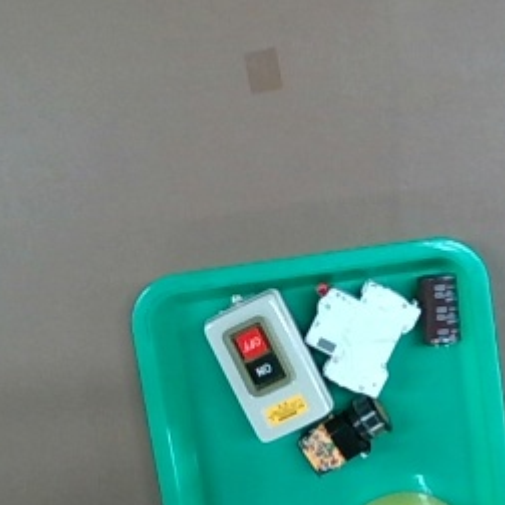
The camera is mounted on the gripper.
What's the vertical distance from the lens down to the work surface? About 58.8 cm.
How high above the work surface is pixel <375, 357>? About 3.4 cm.
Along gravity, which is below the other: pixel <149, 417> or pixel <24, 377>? Pixel <24, 377>.
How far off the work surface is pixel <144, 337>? About 2.7 cm.
